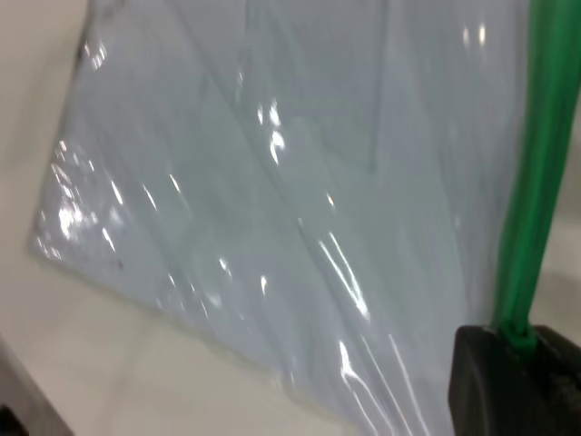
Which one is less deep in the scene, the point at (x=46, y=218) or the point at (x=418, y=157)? point at (x=418, y=157)
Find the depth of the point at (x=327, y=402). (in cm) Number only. 22.7
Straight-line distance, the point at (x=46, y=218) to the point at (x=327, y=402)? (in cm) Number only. 16.1
